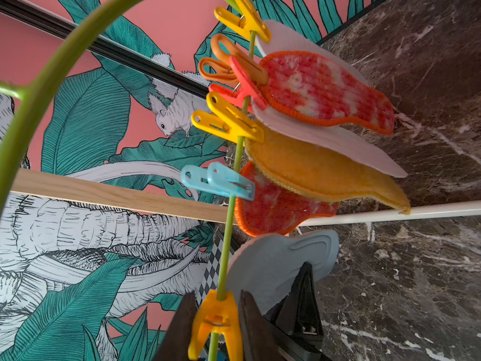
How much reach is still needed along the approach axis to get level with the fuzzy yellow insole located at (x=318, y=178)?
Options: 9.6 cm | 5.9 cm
9.6 cm
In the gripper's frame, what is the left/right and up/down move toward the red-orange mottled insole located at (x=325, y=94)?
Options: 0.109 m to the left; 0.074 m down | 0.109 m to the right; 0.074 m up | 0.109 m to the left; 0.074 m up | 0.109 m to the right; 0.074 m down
0.109 m to the right; 0.074 m up
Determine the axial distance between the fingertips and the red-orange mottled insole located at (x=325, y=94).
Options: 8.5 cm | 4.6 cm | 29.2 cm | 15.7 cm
15.7 cm
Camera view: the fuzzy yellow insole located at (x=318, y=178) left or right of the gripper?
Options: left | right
right
